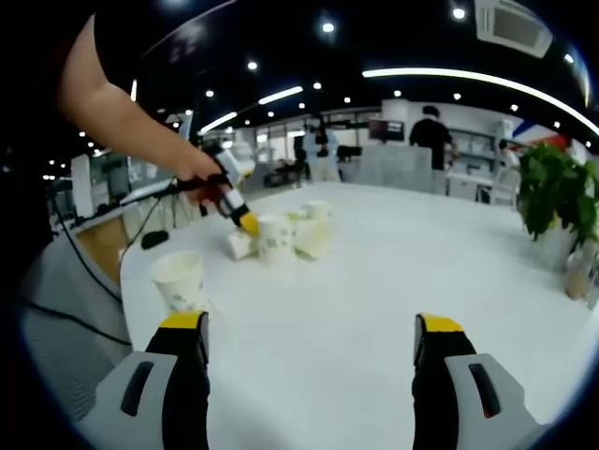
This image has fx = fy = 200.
> Check whether point (173,272) lies at a greater depth than point (377,222). Answer yes or no.
No.
> How far off is point (271,217) from whoever took this picture?
344 mm.
> Point (286,292) to point (389,96), how far?
5630 mm.
> Find the distance between point (372,195) and the camera.
885 mm.
